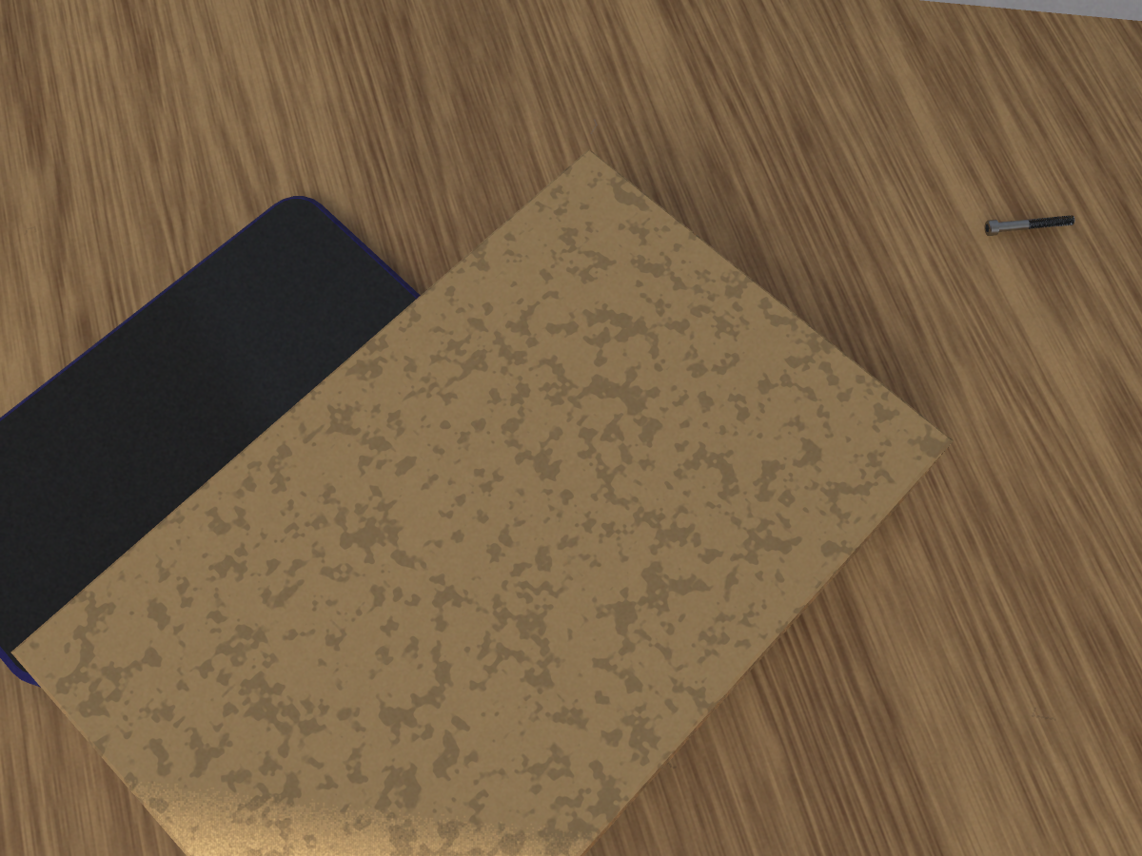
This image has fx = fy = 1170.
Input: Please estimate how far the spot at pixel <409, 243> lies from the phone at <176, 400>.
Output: About 3.2 inches
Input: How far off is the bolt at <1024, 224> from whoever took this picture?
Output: About 13.4 inches
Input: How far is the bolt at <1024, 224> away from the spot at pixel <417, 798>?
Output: About 9.3 inches
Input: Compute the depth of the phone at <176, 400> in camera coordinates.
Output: About 12.3 inches
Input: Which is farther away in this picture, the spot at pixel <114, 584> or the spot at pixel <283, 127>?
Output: The spot at pixel <283, 127>
